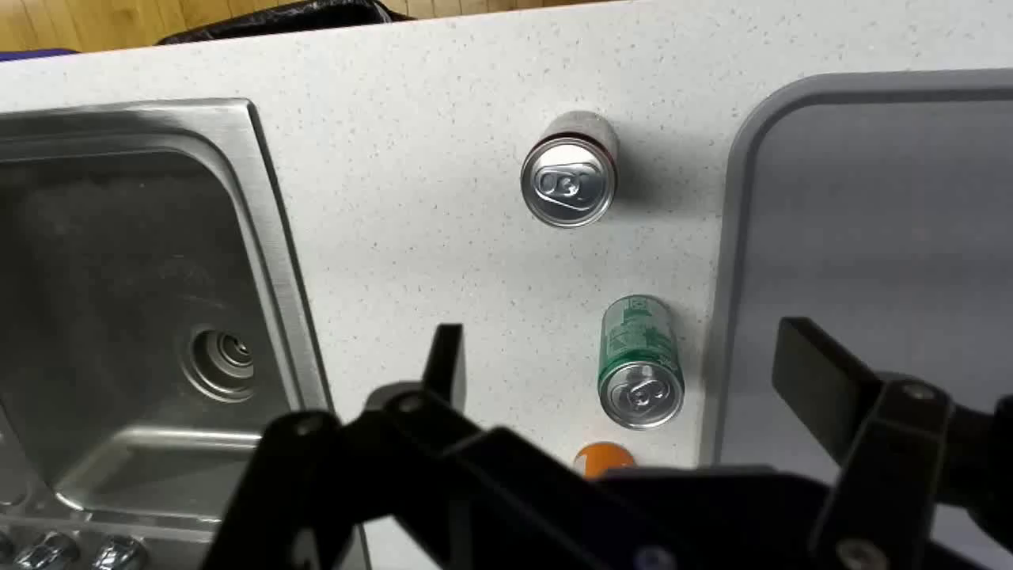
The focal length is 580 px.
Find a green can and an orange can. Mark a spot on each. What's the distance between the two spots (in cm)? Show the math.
Green can: at (642, 386), depth ~ 37.6 cm
Orange can: at (596, 456), depth ~ 50.6 cm
Difference across the image ~ 8.6 cm
Depth difference = 50.6 - 37.6 = 13.0 cm
Total distance = sqrt(difference across the image**2 + depth difference**2) = sqrt(8.6**2 + 13.0**2) = 15.6 cm
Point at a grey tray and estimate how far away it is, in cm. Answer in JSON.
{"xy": [866, 238], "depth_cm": 41.3}
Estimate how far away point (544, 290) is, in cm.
47.4
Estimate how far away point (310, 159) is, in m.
0.464
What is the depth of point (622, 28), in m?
0.389
